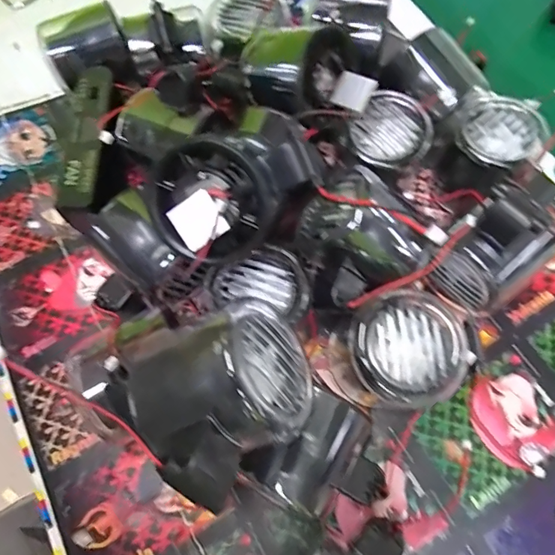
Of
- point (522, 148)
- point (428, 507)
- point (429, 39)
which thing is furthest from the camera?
point (429, 39)

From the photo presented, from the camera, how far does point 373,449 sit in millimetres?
237

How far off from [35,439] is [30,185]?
17.5 cm

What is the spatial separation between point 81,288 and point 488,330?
257mm

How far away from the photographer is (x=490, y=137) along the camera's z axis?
0.821ft

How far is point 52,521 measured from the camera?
0.222 metres

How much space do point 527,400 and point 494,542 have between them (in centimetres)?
7.7

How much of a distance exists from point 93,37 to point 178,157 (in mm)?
177

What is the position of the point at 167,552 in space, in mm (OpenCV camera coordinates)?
(-56, 140, 217)

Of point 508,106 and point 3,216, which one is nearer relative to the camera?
point 508,106

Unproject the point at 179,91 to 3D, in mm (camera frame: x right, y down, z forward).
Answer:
(-58, -110, 252)

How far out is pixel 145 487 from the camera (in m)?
0.231

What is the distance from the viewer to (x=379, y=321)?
20.8 cm

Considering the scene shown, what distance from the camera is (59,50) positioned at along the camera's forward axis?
0.294 m

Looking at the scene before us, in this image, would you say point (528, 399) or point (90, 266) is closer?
point (528, 399)

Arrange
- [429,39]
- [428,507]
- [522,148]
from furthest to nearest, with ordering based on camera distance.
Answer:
[429,39] > [522,148] > [428,507]

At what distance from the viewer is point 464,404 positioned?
244 mm

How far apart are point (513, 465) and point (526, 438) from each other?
0.017 m

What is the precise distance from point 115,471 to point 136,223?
137mm

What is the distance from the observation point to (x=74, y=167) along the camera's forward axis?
26.0 centimetres

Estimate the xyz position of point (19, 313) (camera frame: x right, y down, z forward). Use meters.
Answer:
(-0.162, 0.023, 0.269)

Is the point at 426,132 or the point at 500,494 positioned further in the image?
the point at 426,132

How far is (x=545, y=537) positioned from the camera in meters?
0.219
